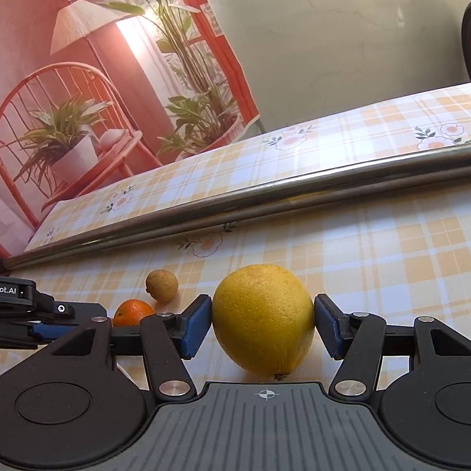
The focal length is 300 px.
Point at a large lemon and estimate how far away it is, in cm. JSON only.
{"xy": [262, 309], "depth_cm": 11.7}
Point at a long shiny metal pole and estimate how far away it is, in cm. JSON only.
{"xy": [382, 175], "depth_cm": 22.0}
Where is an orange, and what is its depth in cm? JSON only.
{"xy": [131, 311], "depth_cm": 21.1}
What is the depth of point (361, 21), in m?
0.966
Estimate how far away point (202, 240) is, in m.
0.283
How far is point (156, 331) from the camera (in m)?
0.085
